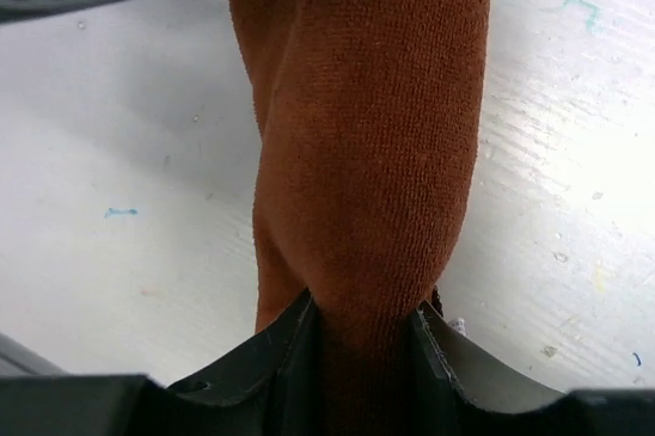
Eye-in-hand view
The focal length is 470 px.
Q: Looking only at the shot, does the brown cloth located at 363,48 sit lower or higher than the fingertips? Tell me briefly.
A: The brown cloth located at 363,48 is higher in the shot.
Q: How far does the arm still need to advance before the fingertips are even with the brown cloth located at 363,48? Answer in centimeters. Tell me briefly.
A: Approx. 3 cm.
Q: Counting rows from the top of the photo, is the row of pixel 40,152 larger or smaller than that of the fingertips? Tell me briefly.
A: The row number is smaller for pixel 40,152.
